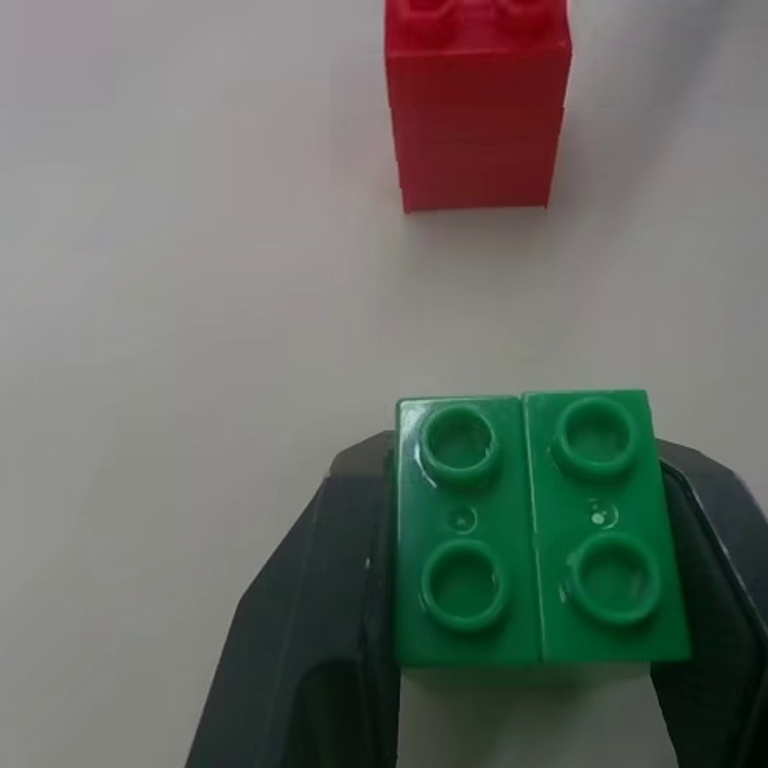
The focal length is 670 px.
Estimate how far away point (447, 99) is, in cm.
12.1
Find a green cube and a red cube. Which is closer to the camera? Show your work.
Green cube: at (536, 525), depth ≈ 7.6 cm
Red cube: at (476, 103), depth ≈ 12.1 cm
Depths: 7.6 < 12.1
Answer: green cube
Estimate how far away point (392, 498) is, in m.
0.079
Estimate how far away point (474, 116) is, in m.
0.124
